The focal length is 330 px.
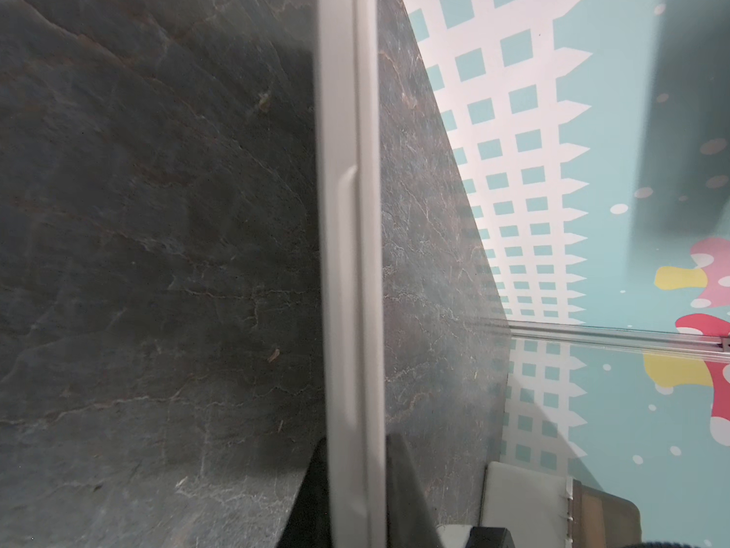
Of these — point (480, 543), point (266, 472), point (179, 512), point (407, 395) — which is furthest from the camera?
point (407, 395)

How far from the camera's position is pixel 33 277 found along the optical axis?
0.335 ft

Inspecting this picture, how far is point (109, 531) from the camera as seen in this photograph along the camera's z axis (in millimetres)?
119

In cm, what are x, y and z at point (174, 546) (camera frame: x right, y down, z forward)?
(-8.1, 10.8, 13.9)

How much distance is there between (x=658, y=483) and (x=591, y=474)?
0.340 feet

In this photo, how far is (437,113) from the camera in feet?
1.319

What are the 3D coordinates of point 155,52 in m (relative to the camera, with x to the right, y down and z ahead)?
(-0.086, -0.085, 0.132)

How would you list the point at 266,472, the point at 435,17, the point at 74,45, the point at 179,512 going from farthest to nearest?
the point at 435,17 > the point at 266,472 > the point at 179,512 > the point at 74,45

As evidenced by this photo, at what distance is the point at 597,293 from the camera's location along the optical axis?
2.247 ft

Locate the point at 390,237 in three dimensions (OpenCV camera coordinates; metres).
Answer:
(0.024, -0.032, 0.302)

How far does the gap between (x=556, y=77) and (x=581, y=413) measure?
66.8cm

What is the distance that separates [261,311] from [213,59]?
11.8 centimetres

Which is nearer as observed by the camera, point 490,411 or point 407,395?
point 407,395

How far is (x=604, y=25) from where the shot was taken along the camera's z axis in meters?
0.330

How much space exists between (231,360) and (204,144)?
97mm

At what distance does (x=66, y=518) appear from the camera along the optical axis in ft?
0.358

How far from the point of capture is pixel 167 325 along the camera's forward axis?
136 millimetres

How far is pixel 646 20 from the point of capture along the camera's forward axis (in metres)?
0.319

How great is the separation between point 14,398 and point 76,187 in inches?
2.57

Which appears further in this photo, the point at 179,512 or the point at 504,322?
the point at 504,322

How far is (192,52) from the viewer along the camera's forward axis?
5.69 inches

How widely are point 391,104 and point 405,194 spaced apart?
0.077 metres

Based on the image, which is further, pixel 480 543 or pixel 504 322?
pixel 504 322
